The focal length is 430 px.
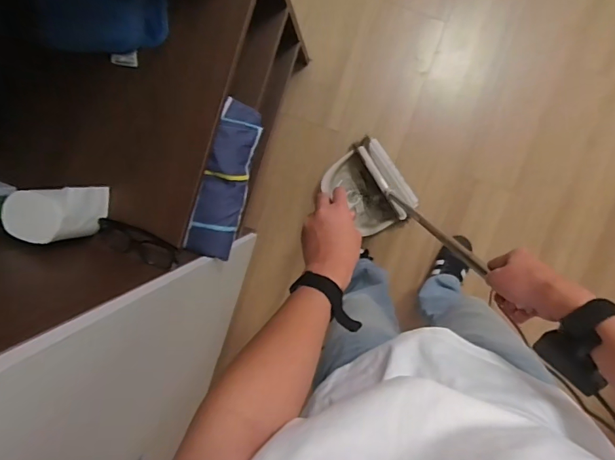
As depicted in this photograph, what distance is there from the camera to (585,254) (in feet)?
4.222

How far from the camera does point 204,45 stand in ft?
2.308

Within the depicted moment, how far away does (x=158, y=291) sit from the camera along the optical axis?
2.100 feet

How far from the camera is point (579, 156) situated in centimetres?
123.6

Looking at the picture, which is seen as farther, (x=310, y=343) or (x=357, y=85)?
(x=357, y=85)

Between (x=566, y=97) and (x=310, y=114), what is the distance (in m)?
0.757

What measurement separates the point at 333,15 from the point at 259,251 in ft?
2.493

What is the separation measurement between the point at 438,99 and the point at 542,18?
1.172ft

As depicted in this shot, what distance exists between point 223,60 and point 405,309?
39.00 inches

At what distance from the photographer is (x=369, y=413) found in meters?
0.335

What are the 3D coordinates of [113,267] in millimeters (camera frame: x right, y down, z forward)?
(-326, 64, 748)

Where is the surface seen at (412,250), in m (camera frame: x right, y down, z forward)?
(0.335, 0.066, 1.362)

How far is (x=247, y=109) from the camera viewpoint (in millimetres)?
843

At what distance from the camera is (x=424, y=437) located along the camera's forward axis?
1.048 feet

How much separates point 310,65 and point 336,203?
88.8 centimetres

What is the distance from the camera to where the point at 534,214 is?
50.88 inches

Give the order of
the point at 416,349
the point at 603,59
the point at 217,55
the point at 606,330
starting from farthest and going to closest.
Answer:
the point at 603,59 → the point at 217,55 → the point at 416,349 → the point at 606,330

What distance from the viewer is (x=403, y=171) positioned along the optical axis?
135.2 centimetres

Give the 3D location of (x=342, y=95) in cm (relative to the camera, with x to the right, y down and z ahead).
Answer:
(11.1, -41.6, 133.7)

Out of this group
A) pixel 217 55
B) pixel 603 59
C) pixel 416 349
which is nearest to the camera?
pixel 416 349

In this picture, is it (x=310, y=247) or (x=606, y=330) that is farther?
(x=310, y=247)

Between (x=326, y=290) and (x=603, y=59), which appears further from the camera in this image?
(x=603, y=59)

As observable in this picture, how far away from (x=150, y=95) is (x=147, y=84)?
0.063 feet
